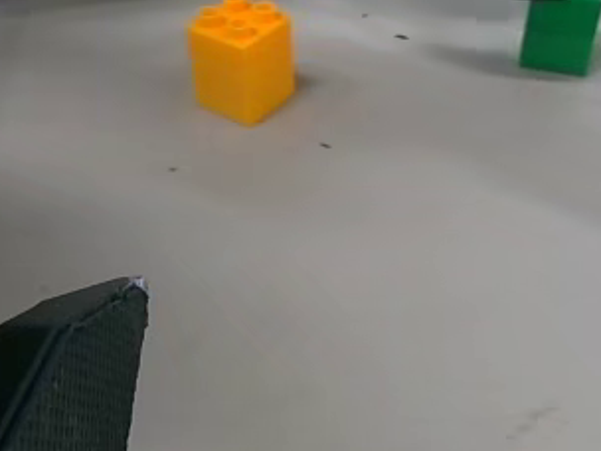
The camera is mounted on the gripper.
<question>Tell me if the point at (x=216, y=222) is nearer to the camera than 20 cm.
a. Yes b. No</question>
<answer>b.</answer>
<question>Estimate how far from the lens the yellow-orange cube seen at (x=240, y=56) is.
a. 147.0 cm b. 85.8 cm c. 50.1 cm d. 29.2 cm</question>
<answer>d.</answer>
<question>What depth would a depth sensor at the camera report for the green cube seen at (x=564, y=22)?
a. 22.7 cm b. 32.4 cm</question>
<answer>b.</answer>
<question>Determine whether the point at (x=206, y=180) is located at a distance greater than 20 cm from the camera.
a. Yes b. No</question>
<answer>a.</answer>
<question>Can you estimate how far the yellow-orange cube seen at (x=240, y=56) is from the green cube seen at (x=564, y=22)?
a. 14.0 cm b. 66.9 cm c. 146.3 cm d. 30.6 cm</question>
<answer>a.</answer>
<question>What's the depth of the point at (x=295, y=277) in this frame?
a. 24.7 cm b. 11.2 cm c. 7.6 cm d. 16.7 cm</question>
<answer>a.</answer>
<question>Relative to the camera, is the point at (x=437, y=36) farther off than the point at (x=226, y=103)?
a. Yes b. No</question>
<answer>a.</answer>
